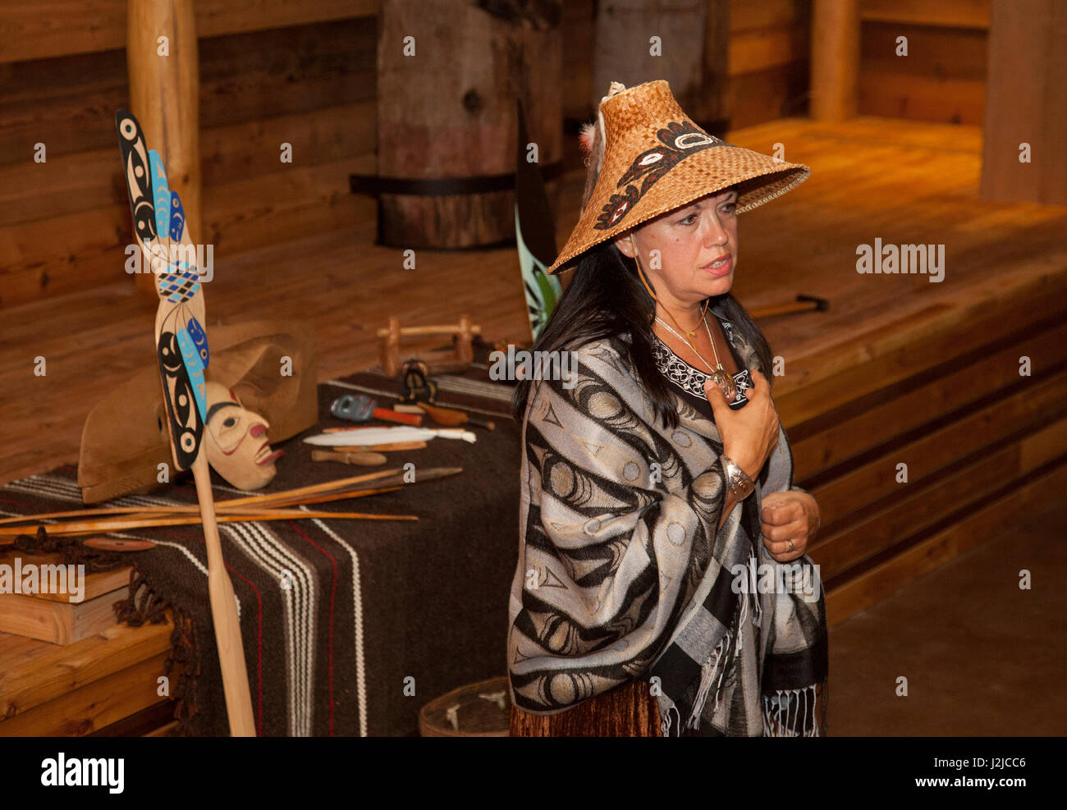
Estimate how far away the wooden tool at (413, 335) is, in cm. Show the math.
Edge pixels: (380, 343), (481, 334)
Actual size parallel to the image plane ≈ 26.6 cm
Size in pixels = √((481 - 380)² + (343 - 334)²) = 101 px
Focal length ≈ 1480 px
Depth = focal length × actual size / size in pixels = 1480 × 26.6 / 101 = 389.8 cm
